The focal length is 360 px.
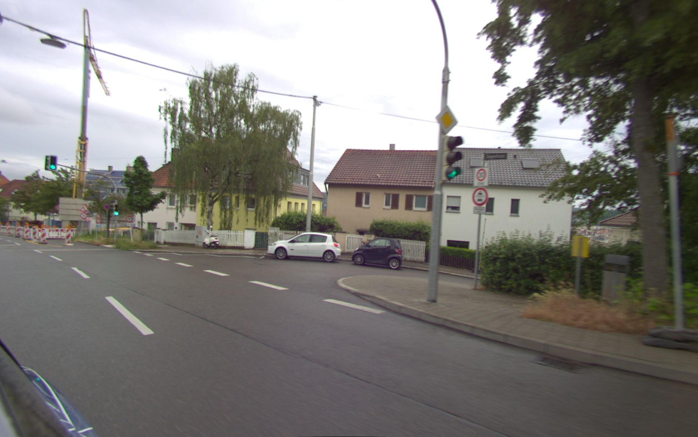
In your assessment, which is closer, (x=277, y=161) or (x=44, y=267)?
(x=44, y=267)

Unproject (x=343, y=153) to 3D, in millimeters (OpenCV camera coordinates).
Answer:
(9, -5207, 30380)

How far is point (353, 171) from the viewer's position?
27.3 metres

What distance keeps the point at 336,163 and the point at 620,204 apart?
20768 mm

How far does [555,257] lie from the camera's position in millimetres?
9710

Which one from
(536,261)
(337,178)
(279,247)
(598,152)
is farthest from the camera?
(337,178)

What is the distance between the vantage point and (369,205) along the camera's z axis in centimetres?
2610

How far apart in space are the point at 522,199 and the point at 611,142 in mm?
12211

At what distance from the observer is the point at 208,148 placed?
2383 cm

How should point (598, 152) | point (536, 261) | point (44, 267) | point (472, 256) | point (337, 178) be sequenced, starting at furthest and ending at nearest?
point (337, 178)
point (472, 256)
point (598, 152)
point (44, 267)
point (536, 261)

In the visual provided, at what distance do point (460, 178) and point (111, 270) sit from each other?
2016 centimetres

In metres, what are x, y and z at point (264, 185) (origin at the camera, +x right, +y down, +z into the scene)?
(-5.57, -2.15, 25.54)

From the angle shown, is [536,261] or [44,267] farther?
[44,267]

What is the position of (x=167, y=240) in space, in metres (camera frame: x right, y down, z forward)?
(-14.46, 1.83, 29.82)

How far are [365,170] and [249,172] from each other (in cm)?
889

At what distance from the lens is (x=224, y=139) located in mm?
23923

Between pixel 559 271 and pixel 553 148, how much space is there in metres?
20.3

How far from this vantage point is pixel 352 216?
1044 inches

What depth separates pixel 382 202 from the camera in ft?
84.7

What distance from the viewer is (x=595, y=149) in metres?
12.6

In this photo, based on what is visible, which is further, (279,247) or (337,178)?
(337,178)

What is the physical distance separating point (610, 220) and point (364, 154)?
65.0ft

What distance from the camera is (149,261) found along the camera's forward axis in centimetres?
1410
